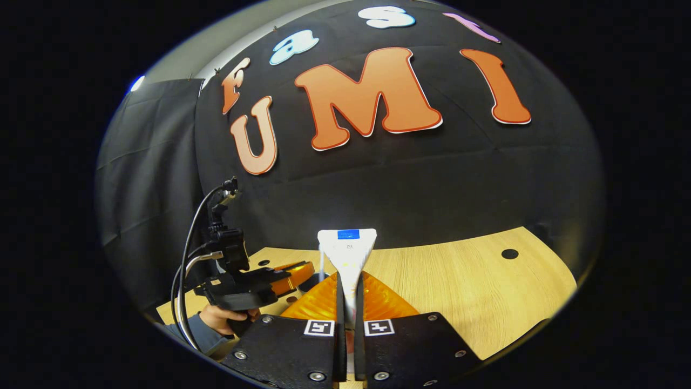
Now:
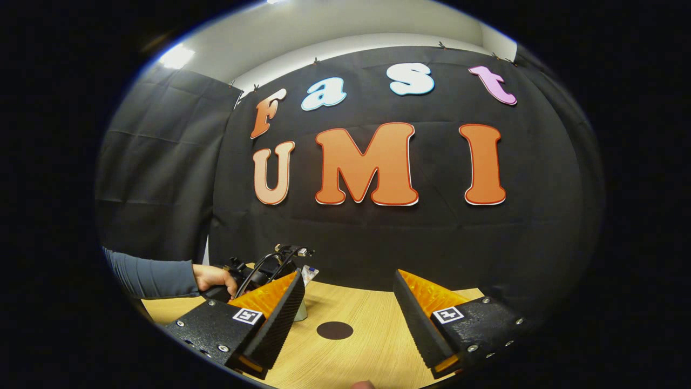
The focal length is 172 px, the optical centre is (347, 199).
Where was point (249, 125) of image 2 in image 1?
[219, 103]
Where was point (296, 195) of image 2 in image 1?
[288, 151]
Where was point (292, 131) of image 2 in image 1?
[266, 87]
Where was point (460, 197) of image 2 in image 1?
[488, 115]
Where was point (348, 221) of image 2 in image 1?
[360, 163]
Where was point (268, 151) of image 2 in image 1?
[244, 117]
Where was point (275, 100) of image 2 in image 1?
[240, 70]
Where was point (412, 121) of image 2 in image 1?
[405, 46]
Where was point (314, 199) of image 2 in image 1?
[311, 148]
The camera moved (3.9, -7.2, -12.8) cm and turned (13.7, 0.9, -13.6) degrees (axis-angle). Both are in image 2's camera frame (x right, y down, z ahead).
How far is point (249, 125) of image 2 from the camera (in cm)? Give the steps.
In image 1: (219, 103)
Lens distortion: too large to triangulate
Depth ~ 84.0 cm
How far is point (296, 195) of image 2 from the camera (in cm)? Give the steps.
In image 1: (288, 151)
Lens distortion: too large to triangulate
Depth ~ 68.0 cm
